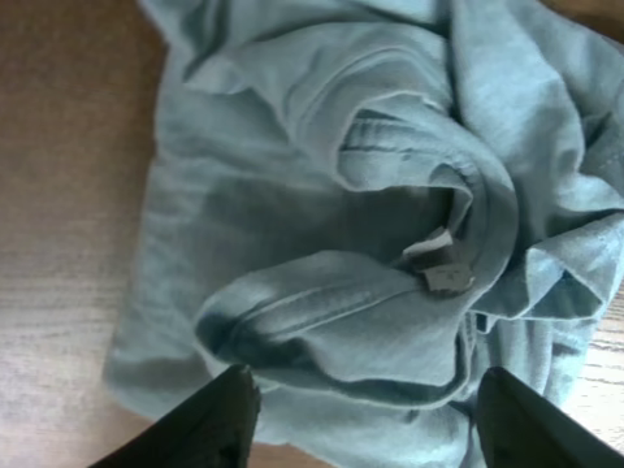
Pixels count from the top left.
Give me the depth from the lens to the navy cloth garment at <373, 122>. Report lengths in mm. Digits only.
152
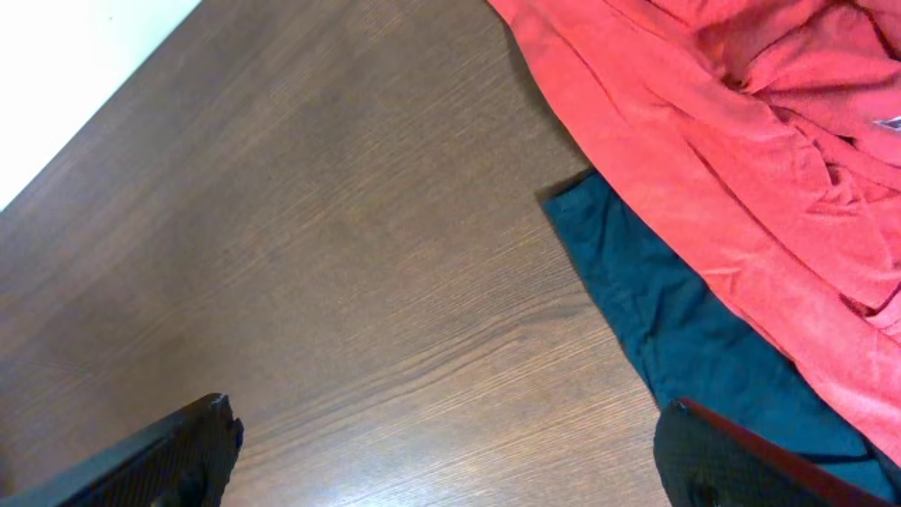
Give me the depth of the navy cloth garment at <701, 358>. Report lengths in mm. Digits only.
311
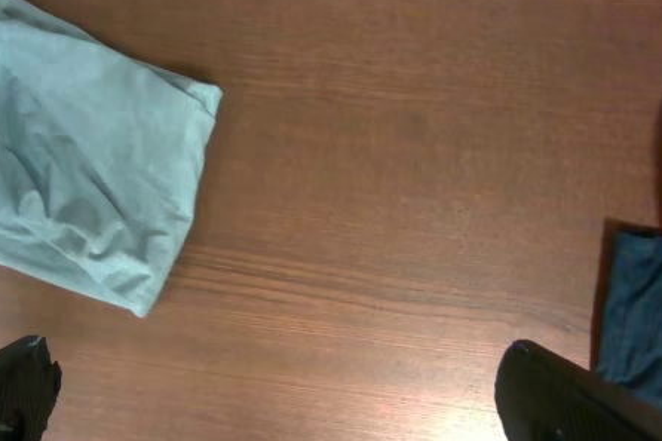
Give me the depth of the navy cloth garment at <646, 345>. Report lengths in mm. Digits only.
376
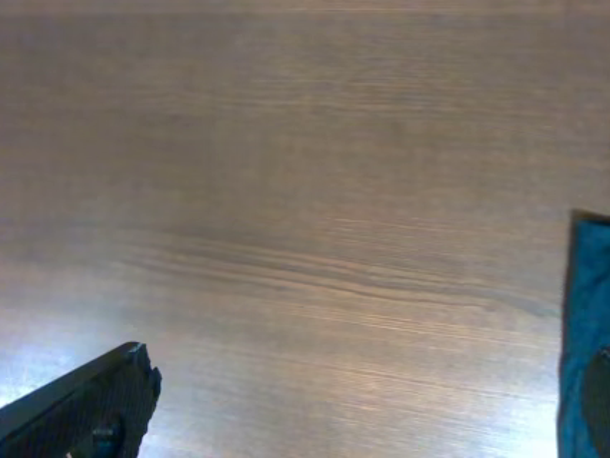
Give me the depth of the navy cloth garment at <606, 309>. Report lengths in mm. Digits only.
387
